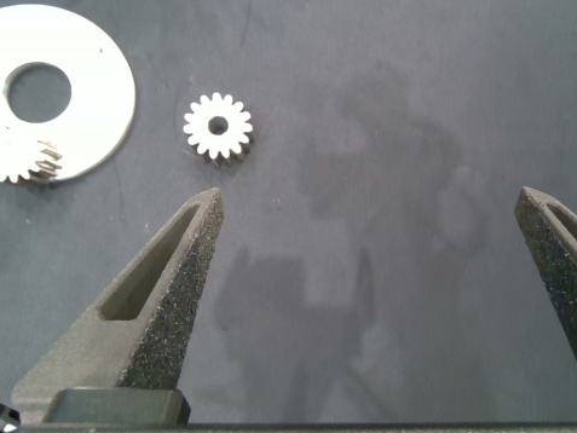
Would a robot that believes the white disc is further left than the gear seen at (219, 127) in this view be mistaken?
no
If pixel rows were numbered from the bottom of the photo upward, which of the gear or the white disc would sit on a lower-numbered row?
the gear
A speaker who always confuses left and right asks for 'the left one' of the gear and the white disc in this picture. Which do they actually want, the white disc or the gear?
the gear
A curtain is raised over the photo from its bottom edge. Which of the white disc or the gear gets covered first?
the gear
